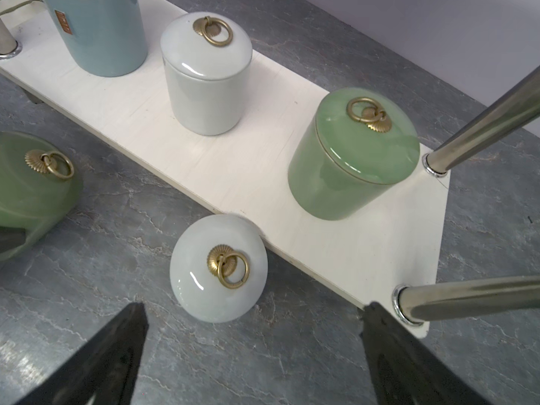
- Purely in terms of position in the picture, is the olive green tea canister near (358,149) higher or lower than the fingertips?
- higher
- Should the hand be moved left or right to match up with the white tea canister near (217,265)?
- left
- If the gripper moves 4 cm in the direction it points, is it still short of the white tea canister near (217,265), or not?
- yep
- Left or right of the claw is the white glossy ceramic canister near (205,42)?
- left
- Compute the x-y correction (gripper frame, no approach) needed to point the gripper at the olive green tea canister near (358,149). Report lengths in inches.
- right 2.8 in, up 1.0 in
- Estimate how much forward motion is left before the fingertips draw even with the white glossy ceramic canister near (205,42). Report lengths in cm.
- approx. 15.3 cm
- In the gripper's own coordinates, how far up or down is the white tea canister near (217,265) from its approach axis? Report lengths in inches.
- down 1.8 in
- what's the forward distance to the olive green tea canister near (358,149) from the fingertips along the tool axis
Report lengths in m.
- approx. 0.098 m
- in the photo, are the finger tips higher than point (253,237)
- nope
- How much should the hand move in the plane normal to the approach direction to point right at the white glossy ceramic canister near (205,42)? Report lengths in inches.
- left 1.5 in, up 3.4 in
